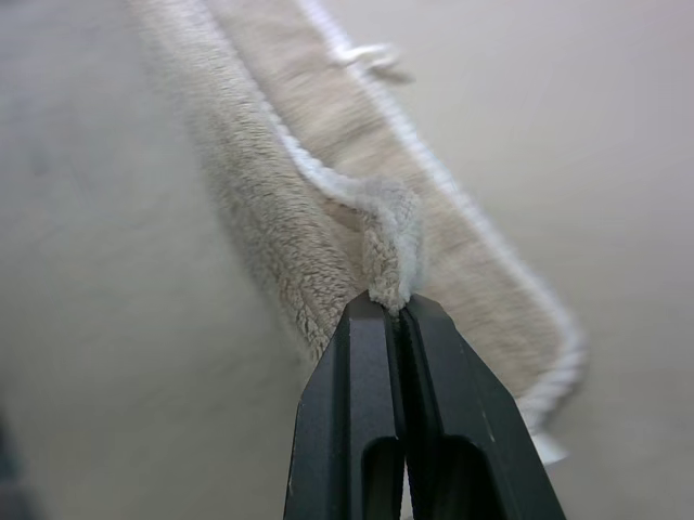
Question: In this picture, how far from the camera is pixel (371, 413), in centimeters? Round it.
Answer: about 6 cm

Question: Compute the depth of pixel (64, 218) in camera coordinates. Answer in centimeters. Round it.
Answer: about 21 cm

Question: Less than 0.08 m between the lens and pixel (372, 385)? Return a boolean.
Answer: true

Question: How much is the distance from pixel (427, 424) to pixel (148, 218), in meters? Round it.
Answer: about 0.18 m

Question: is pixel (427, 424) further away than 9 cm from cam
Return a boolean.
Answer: false

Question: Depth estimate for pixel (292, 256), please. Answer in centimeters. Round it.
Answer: about 13 cm

